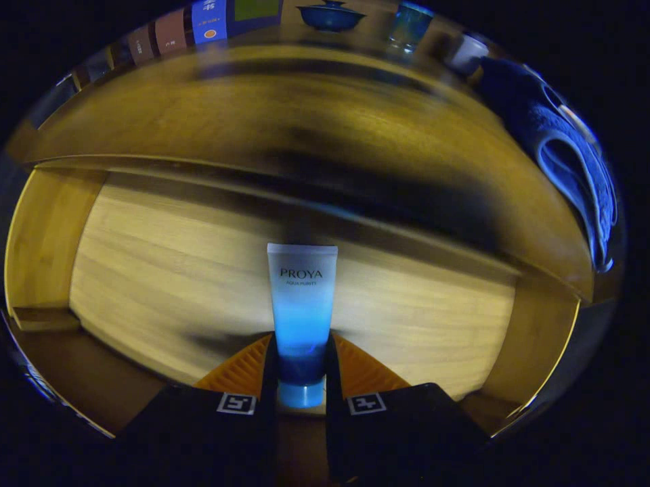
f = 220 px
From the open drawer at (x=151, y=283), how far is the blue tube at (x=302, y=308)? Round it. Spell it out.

eleven centimetres

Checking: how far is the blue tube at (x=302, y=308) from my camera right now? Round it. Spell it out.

eleven centimetres

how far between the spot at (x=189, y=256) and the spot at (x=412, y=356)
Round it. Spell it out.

seventeen centimetres

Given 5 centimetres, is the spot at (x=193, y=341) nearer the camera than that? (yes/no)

no

